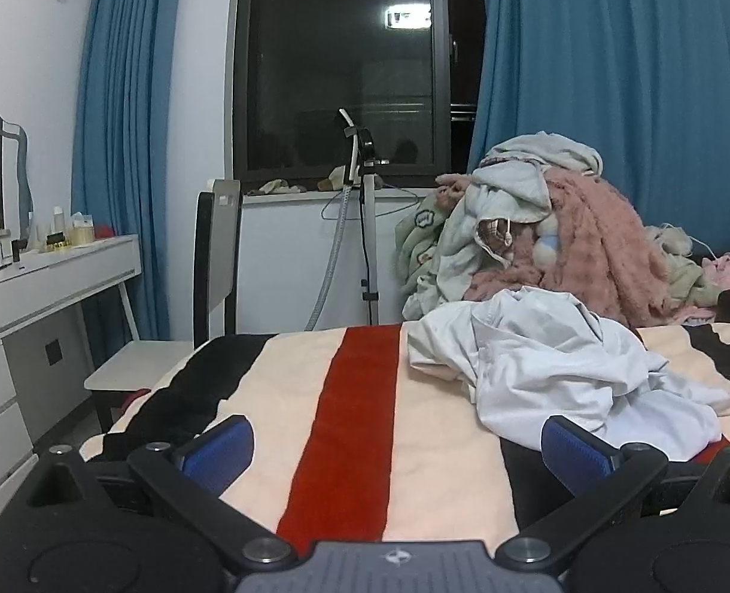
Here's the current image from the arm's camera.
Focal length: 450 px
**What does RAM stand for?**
random access memory

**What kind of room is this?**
It looks like a bedroom with a bed in front of a window.

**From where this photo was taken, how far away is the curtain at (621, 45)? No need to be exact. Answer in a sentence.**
The z-distance from the camera to the curtain at (621, 45) is 1.4 m.

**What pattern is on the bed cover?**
wide red, black and cream stripes

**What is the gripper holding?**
nothing

